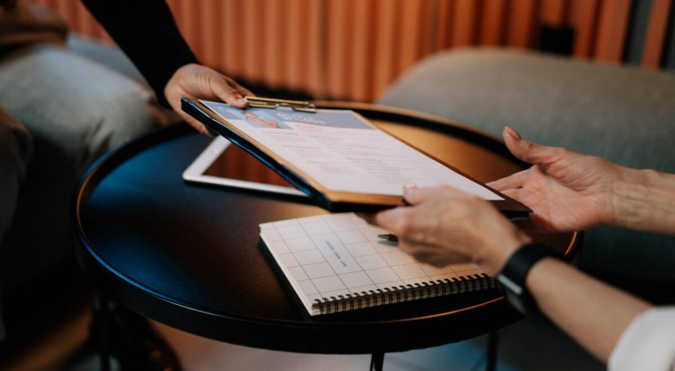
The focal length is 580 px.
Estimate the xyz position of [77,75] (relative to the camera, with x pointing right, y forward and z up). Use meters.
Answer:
(-0.55, 1.24, 0.23)

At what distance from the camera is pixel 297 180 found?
550 millimetres

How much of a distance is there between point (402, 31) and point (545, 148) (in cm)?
154

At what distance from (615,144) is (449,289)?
0.72 metres

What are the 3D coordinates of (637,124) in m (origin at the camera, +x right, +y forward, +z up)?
(0.61, 1.19, 0.12)

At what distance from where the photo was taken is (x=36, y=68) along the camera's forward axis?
1.23 m

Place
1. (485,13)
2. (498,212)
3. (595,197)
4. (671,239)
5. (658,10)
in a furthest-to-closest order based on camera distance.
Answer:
(485,13), (658,10), (671,239), (595,197), (498,212)

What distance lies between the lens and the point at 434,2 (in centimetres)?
210

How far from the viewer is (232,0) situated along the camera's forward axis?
2.52 meters

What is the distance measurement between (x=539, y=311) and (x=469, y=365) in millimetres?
625

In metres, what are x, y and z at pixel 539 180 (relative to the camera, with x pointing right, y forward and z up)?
(0.26, 0.76, 0.01)

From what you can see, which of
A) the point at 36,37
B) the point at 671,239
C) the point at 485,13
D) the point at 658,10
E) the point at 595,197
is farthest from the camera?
the point at 485,13

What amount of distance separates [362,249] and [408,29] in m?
1.64

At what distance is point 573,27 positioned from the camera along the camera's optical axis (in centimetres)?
193

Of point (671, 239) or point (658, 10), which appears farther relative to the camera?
point (658, 10)

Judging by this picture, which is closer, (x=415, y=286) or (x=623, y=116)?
(x=415, y=286)

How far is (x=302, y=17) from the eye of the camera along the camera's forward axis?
239cm

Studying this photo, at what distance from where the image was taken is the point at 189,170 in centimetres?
90

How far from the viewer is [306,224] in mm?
734

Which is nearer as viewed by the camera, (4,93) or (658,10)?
(4,93)

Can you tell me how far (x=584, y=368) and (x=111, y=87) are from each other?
111 cm

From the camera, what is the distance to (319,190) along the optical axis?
0.52m

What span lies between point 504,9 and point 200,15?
4.48ft
